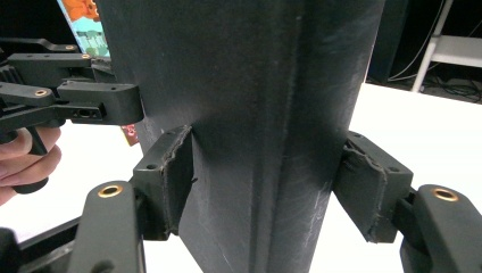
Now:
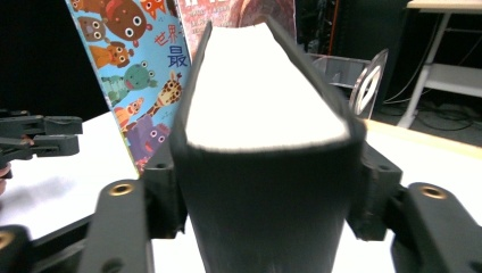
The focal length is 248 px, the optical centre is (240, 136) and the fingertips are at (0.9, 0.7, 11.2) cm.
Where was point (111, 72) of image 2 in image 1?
[88, 26]
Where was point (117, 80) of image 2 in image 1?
[95, 35]
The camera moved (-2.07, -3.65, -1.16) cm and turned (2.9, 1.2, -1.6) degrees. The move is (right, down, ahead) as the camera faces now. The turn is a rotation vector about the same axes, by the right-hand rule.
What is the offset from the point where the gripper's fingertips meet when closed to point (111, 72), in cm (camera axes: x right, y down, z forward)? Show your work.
In image 1: (88, 26)
Lens distortion: small
Without the rotation = (88, 26) rotated by (-2.9, -1.2, 1.6) degrees = (87, 35)
Disparity in y = 35 - 72 = -37 px
Pixels from centre = 35 - 136 = -101 px
Depth = (focal length * move down - pixels from centre * move ahead) / disparity = (248 * (-3.65) - (-101) * (-1.16)) / (-37) = (-905.2 - 117.16) / (-37) = -1022.36 / (-37) = 27.6 cm
Right of the camera = (x - centre x) * depth / focal length = (111 - 240) * 27.6 / 248 = -14.4 cm
Down from the camera = (y - centre y) * depth / focal length = (72 - 136) * 27.6 / 248 = -7.1 cm
Offset = (right, down, depth) - fingertips = (-14.4, -7.1, 27.6) - (0.9, 0.7, 11.2) = (-15.3, -7.8, 16.4) cm
Between the fingers? no
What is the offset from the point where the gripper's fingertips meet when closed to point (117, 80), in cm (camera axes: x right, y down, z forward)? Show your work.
In image 1: (95, 35)
Lens distortion: small
Without the rotation = (95, 35) rotated by (-2.9, -1.2, 1.6) degrees = (94, 44)
Disparity in y = 44 - 80 = -36 px
Pixels from centre = 44 - 136 = -92 px
Depth = (focal length * move down - pixels from centre * move ahead) / disparity = (248 * (-3.65) - (-92) * (-1.16)) / (-36) = (-905.2 - 106.72) / (-36) = -1011.92 / (-36) = 28.1 cm
Right of the camera = (x - centre x) * depth / focal length = (117 - 240) * 28.1 / 248 = -13.9 cm
Down from the camera = (y - centre y) * depth / focal length = (80 - 136) * 28.1 / 248 = -6.3 cm
Offset = (right, down, depth) - fingertips = (-13.9, -6.3, 28.1) - (0.9, 0.7, 11.2) = (-14.8, -7.0, 16.9) cm
Between the fingers? no
